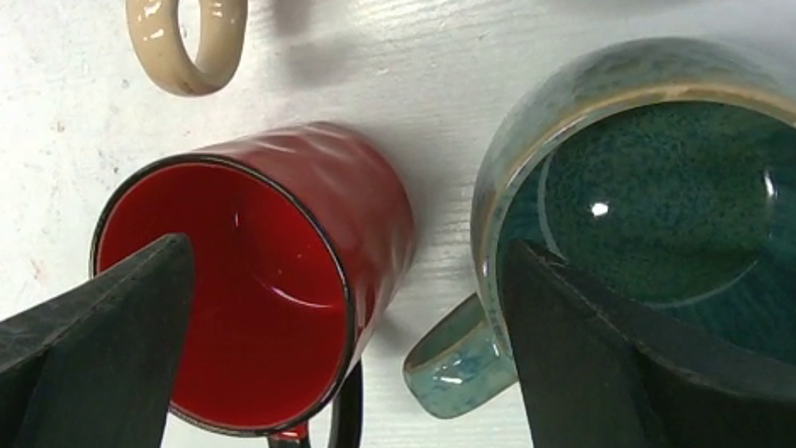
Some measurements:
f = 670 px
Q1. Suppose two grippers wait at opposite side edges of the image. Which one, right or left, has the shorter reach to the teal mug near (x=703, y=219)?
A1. right

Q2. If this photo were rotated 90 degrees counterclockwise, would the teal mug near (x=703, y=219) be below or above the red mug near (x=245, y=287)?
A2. above

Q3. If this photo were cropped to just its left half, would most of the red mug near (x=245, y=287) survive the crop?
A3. yes

